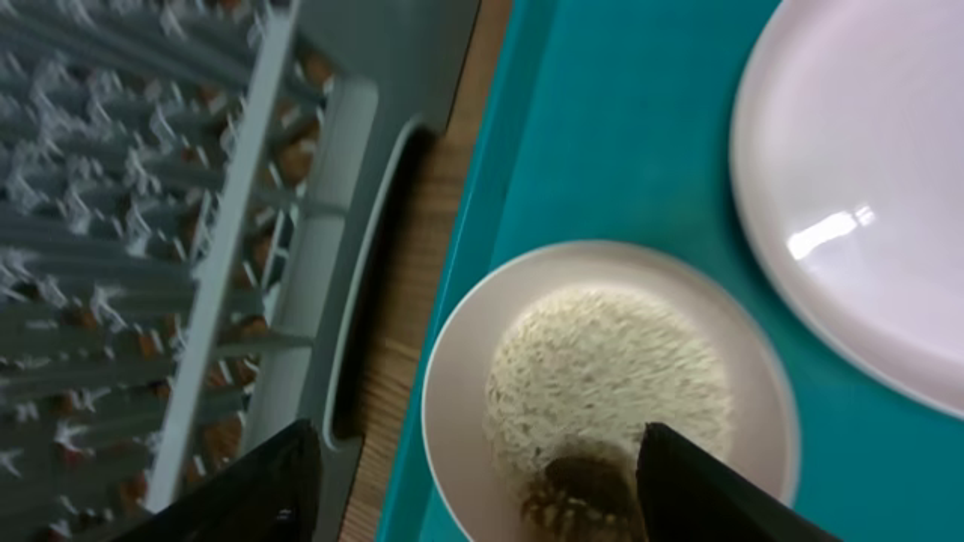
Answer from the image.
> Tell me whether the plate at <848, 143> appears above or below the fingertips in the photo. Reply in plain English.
The plate at <848, 143> appears above the fingertips in the photo.
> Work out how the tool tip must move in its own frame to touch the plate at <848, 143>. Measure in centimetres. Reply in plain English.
13.6 centimetres right, 3.9 centimetres up and 11.0 centimetres forward, relative to the hand.
